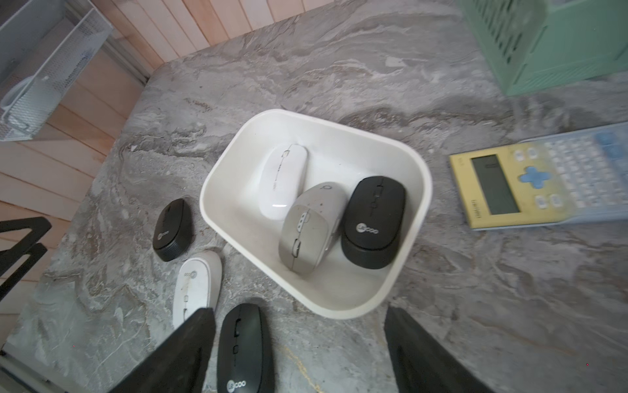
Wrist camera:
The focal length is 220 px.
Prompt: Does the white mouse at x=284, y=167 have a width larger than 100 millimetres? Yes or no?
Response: no

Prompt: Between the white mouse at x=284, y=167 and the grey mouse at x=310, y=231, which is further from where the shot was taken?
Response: That's the white mouse.

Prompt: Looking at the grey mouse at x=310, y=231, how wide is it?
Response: Just about 6.3 centimetres.

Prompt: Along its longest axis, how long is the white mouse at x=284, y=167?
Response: Best guess, 10.9 centimetres.

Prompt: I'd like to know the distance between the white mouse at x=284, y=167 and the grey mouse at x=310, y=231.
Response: About 10.0 centimetres.

